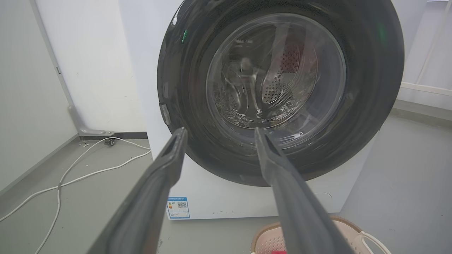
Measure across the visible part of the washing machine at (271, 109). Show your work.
True size ≈ 55.6 cm
Endpoints: (143, 109), (390, 109)
Size in pixels = 390 - 143 = 247 px
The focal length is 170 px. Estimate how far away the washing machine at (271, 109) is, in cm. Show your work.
Distance from the camera = focal length · true size / size in pixels = 170 · 55.6 / 247 = 38.3 cm
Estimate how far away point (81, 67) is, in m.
0.97
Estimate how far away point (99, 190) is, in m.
0.83
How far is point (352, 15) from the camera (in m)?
0.30
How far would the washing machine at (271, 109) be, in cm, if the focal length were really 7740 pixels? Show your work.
Distance from the camera = focal length · true size / size in pixels = 7740 · 55.6 / 247 = 1742.3 cm
